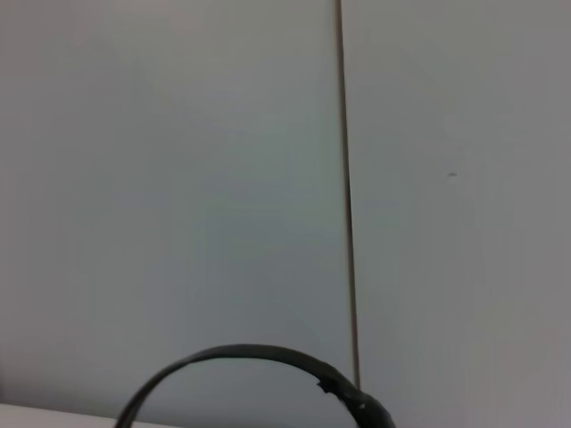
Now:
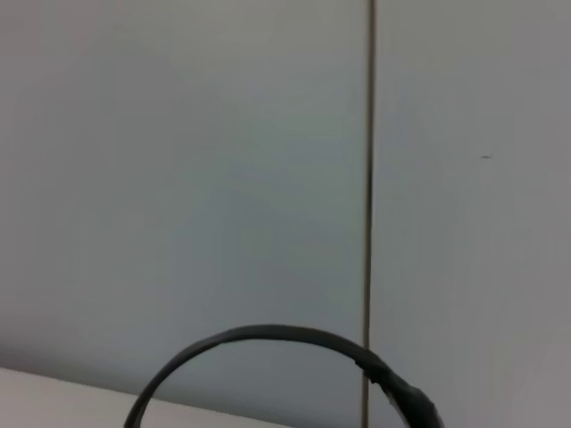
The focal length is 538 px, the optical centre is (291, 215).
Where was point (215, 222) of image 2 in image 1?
[206, 251]
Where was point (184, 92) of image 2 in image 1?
[169, 131]
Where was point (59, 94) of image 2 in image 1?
[52, 140]
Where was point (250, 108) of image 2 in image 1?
[232, 142]
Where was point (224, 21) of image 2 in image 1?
[203, 65]
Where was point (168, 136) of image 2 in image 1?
[157, 174]
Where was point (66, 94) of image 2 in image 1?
[59, 141]
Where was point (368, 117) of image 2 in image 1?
[341, 144]
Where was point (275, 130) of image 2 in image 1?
[256, 162]
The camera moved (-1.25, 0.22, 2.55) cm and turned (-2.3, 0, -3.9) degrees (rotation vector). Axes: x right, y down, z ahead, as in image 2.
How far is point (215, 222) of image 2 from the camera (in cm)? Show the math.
Match in image 1: (206, 251)
Lens distortion: small
Without the rotation = (206, 251) rotated by (2.3, 0, 3.9) degrees = (205, 224)
Shift in x = 205 - 215 = -10 px
Pixels from centre = 205 - 291 = -86 px
Depth = (focal length × move right - pixels from centre × move ahead) / shift = (538 × (-1.25) - (-86) × 2.55) / (-10) = (-672.5 - (-219.3)) / (-10) = -453.2 / (-10) = 45.3 cm
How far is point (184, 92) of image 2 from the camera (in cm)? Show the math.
Match in image 1: (169, 131)
Lens distortion: small
Without the rotation = (169, 131) rotated by (2.3, 0, 3.9) degrees = (175, 101)
Shift in x = 175 - 184 = -9 px, too small to triangulate
Depth ≈ 44.1 cm
